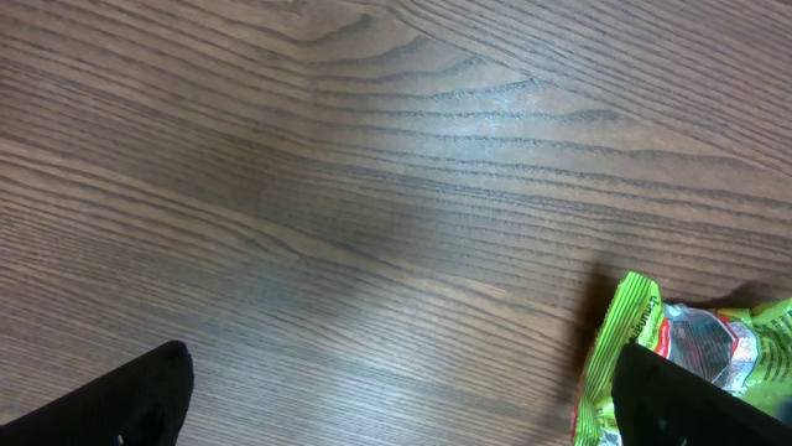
Q1. How far ahead of the fingertips, in the direction they point, is the packet in metres? Leave out the unit.
A1. 0.102

Q2. Find the left/right offset of the packet relative to the tips of the gripper. Measure in metres.
A2. 0.189 to the right

